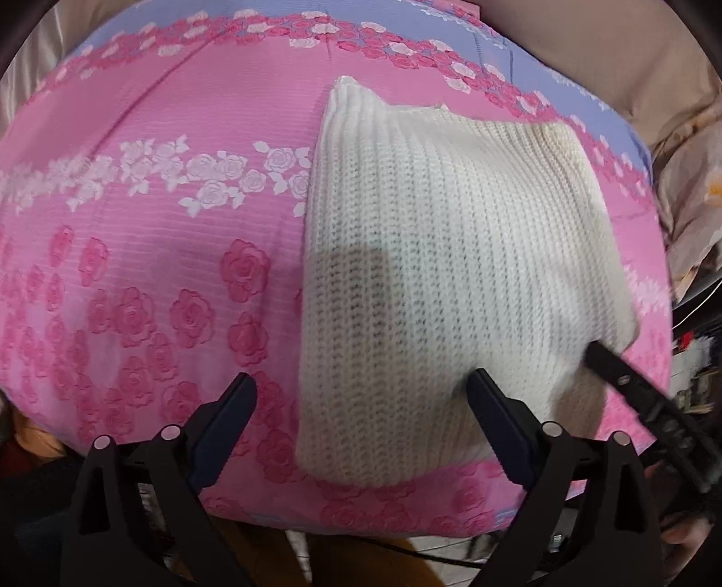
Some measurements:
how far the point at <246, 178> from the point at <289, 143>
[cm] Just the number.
4.5
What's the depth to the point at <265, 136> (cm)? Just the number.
18.7
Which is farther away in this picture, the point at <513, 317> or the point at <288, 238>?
point at <288, 238>
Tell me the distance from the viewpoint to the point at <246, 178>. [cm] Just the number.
17.7
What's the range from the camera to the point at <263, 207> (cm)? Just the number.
17.6
